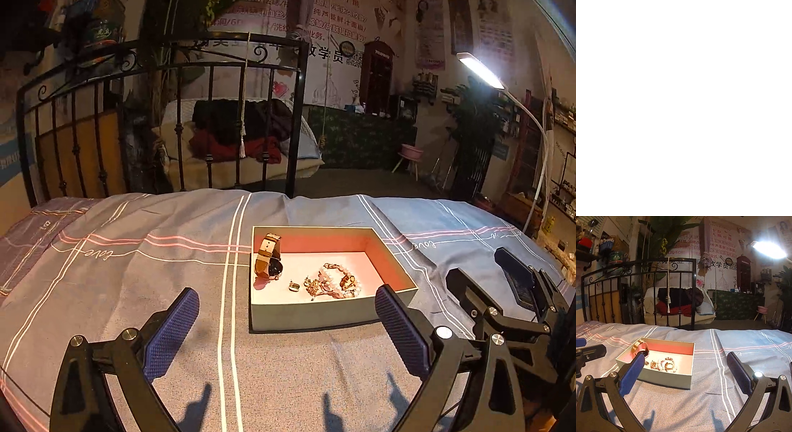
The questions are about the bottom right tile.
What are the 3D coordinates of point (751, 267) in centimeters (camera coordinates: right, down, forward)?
(217.6, -182.3, 242.6)

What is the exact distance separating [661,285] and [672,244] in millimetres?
1089

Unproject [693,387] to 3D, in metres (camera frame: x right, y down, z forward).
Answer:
(0.021, 0.147, 0.203)

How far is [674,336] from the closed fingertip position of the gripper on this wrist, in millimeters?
337

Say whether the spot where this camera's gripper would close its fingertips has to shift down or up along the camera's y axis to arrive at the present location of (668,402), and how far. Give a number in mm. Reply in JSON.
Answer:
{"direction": "down", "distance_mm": 123}

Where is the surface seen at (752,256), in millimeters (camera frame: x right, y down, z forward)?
(2320, -2291, 2321)

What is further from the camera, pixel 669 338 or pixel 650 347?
pixel 669 338

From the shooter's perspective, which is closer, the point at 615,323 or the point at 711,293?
the point at 615,323

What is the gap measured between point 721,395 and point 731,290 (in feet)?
9.313

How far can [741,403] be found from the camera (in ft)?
0.460

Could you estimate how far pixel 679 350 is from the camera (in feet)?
1.118

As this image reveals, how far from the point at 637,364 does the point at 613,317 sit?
1002mm

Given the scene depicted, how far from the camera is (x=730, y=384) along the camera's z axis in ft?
0.671

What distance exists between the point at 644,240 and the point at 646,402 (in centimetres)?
269.2

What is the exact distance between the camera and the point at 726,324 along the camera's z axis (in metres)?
2.160

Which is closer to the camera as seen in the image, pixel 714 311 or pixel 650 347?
pixel 650 347

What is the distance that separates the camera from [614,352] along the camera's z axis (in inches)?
11.94

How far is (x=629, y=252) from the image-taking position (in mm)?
1718

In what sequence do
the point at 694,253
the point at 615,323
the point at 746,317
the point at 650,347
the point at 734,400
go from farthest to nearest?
the point at 746,317, the point at 694,253, the point at 615,323, the point at 650,347, the point at 734,400

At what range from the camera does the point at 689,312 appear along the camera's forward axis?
1437 mm

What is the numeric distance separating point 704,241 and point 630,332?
2.740 meters

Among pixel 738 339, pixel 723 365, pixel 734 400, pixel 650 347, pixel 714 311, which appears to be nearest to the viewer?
pixel 734 400

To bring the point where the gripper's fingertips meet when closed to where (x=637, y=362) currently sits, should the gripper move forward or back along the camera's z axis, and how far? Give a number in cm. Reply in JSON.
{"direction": "back", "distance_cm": 3.9}

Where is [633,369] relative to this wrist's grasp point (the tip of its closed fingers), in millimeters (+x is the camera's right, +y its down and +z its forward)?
(-50, 6, -50)

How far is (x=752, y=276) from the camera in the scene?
2.505m

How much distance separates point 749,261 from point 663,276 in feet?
9.025

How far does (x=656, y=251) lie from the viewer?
5.177 feet
